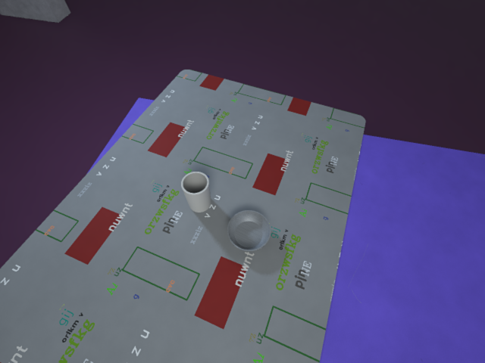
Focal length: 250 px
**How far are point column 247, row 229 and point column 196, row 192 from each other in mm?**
87

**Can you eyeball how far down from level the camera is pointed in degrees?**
57

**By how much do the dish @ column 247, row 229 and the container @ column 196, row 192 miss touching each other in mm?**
38

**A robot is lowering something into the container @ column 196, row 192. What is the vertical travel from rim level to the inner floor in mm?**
46

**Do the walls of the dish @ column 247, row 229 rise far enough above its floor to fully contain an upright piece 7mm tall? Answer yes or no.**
Yes.

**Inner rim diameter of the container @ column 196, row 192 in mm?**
29

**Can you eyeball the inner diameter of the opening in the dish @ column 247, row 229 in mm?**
51

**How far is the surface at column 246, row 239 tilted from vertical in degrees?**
90

